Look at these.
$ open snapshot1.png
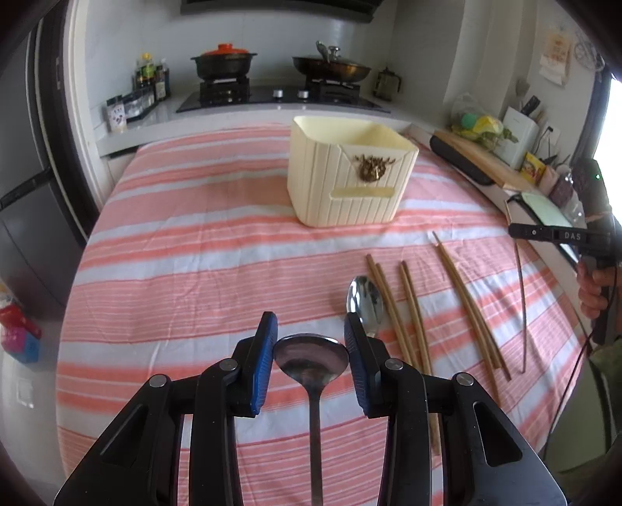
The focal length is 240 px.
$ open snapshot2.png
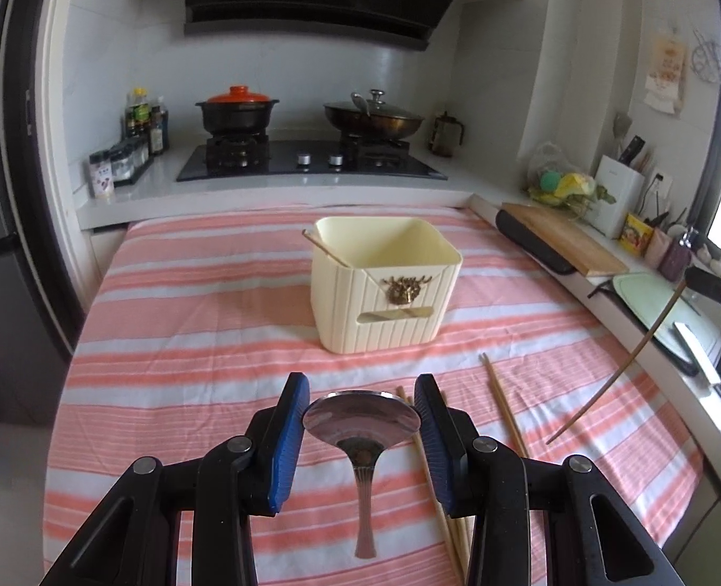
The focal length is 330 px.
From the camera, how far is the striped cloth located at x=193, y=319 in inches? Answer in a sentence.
It's roughly 15.7 inches from the lens.
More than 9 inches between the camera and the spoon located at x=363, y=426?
No
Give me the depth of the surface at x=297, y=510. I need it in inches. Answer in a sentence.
The depth is 9.3 inches.
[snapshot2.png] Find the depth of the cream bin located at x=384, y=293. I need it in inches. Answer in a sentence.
I'd estimate 13.9 inches.
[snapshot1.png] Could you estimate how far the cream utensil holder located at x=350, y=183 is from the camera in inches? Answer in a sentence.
It's about 11.5 inches away.
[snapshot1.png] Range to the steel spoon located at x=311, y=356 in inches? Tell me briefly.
About 3.8 inches from the camera.
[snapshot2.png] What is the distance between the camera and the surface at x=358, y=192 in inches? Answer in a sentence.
It's 29.8 inches away.
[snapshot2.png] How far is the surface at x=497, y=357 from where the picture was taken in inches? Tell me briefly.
Somewhere near 16.7 inches.
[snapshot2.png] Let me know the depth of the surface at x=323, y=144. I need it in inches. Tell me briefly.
About 41.9 inches from the camera.
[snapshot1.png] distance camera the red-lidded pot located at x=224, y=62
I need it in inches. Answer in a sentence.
Its depth is about 22.9 inches.
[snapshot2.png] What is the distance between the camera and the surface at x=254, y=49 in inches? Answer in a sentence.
Its depth is about 35.0 inches.
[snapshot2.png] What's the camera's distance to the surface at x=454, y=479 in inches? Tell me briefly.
2.7 inches from the camera.
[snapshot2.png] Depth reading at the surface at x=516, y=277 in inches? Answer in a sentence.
It's 24.2 inches away.
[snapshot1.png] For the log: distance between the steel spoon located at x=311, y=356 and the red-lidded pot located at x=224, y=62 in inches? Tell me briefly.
Close to 35.6 inches.
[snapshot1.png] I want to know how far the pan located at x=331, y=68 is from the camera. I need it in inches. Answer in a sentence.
It's 26.1 inches away.
